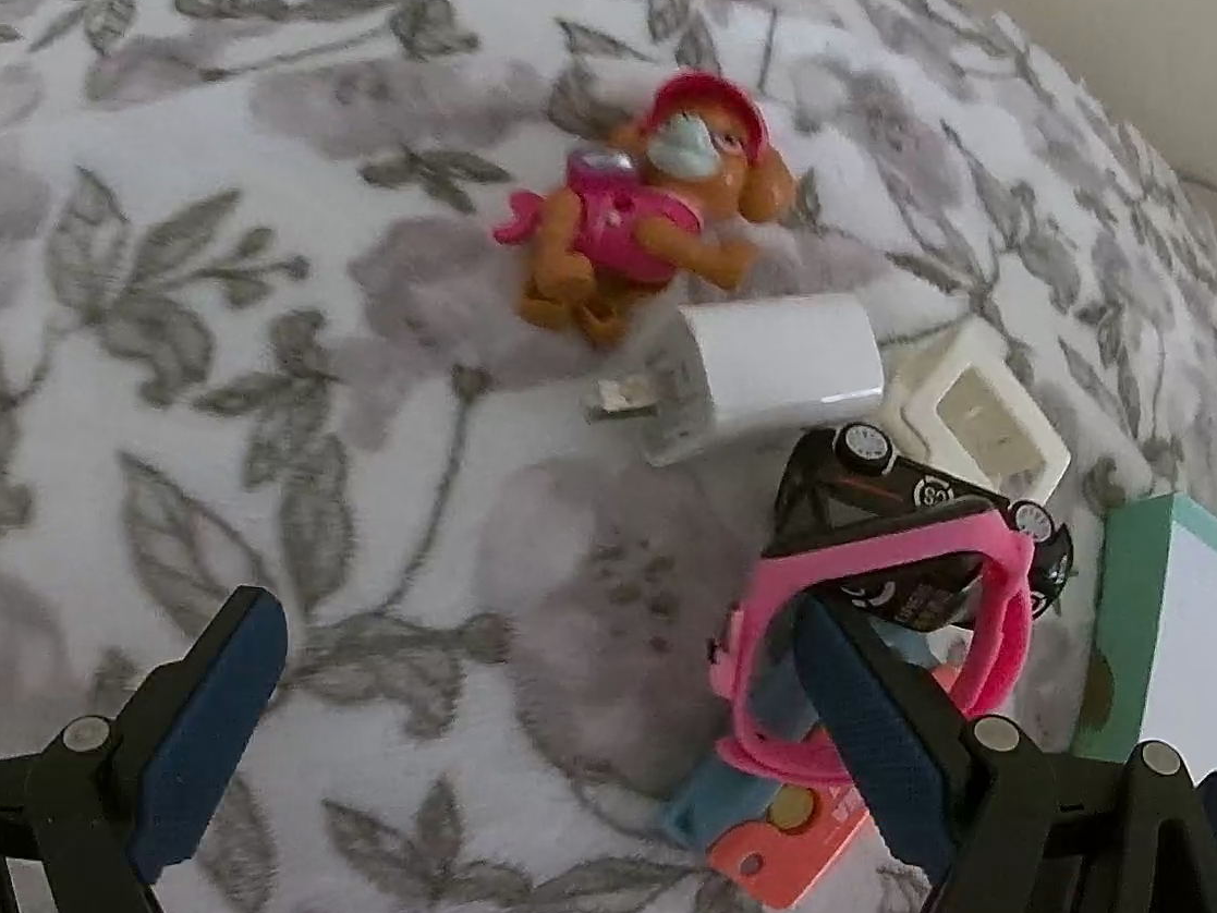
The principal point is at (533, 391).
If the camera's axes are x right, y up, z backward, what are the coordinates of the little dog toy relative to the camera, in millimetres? (26, 46, -146)
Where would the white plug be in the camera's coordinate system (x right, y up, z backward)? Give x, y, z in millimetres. (41, 6, -119)
